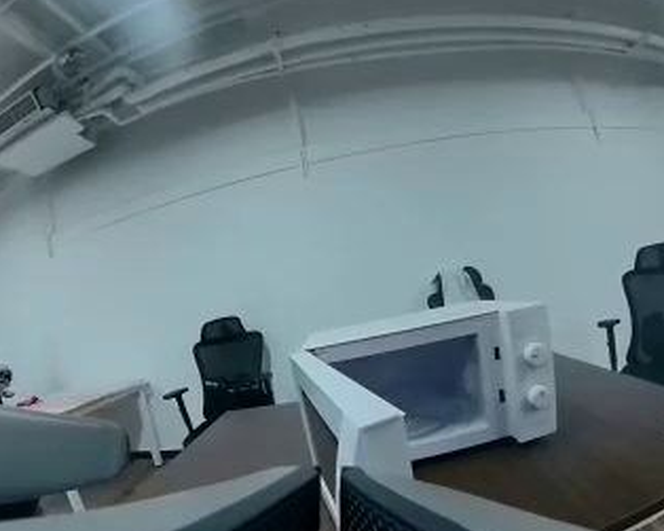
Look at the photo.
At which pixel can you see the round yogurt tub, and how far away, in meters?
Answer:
I don't see a round yogurt tub.
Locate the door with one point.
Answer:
(345, 419)
